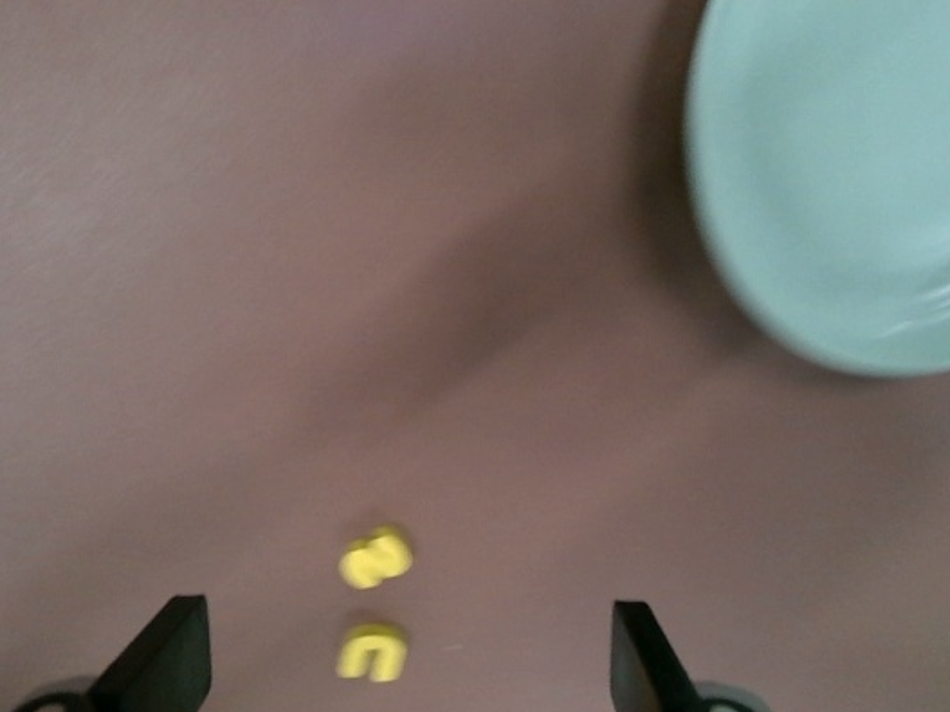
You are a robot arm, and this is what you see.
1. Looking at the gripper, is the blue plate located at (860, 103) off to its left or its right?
Right.
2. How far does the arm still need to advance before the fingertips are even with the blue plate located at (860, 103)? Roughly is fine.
9 cm.
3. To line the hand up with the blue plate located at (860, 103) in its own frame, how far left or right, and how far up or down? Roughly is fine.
Right by 15 cm, up by 14 cm.
